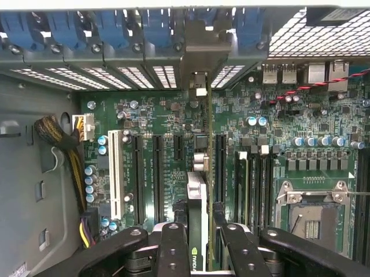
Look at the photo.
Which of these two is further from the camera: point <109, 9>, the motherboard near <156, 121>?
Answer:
The motherboard near <156, 121>.
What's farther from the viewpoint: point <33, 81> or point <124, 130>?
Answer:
Point <124, 130>.
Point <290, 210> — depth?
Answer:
23 centimeters.
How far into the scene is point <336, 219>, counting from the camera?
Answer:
23 centimeters.
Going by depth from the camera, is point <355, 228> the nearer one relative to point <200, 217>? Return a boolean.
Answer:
False
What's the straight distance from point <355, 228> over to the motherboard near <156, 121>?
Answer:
23 centimeters.
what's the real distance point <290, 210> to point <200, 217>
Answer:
14 centimeters.
